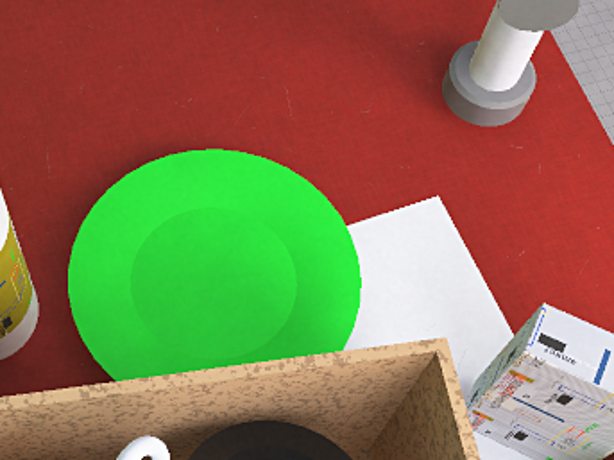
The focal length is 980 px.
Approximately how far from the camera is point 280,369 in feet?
1.81

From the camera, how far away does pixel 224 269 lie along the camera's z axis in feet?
2.66

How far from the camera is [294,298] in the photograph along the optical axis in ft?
2.65

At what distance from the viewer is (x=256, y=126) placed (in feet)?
2.90

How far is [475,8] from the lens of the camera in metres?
0.97

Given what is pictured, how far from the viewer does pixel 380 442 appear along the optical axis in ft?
2.37

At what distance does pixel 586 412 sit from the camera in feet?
2.20

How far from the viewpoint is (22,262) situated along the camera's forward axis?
0.70 m

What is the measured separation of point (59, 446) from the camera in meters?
0.61
